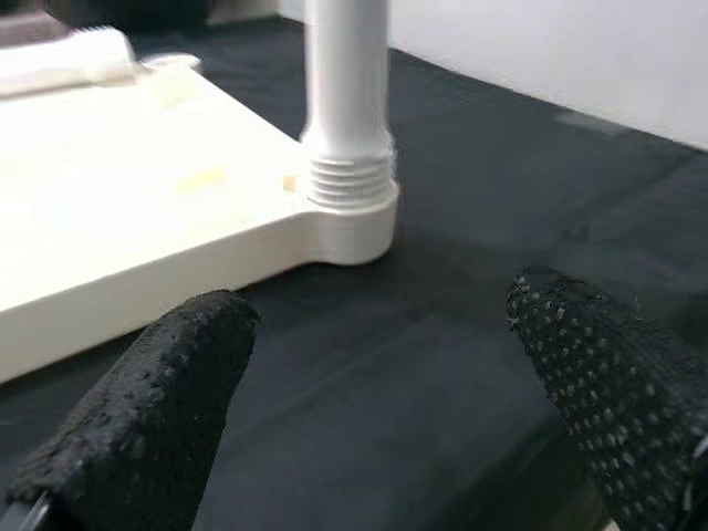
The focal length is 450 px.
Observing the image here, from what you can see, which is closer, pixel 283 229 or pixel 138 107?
pixel 283 229

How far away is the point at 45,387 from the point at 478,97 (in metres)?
0.463

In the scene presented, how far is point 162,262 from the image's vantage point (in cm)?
20.7

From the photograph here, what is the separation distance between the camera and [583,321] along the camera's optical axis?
7.6 cm

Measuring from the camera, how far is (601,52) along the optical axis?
0.434m

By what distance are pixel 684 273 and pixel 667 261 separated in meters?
0.012

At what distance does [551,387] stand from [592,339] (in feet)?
0.059

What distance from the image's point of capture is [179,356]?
0.069 meters

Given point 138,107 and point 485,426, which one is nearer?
point 485,426

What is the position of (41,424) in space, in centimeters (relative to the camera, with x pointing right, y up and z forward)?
(-13.2, -6.7, 18.7)

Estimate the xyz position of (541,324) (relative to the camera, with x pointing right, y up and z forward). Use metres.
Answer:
(0.036, -0.012, 0.089)

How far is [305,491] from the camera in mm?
169

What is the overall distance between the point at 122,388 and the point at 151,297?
6.60 inches

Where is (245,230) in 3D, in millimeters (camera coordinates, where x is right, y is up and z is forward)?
(-56, 17, 223)

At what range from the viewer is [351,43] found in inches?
8.06

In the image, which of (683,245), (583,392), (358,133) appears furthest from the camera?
(683,245)

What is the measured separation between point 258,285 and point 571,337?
0.196 meters

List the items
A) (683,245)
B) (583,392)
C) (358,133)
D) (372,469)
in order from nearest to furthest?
1. (583,392)
2. (372,469)
3. (358,133)
4. (683,245)

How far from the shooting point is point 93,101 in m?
0.395

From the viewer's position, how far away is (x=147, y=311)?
219mm

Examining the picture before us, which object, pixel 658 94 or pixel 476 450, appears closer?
pixel 476 450

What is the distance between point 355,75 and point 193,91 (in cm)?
28.2

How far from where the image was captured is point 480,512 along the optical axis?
169 millimetres
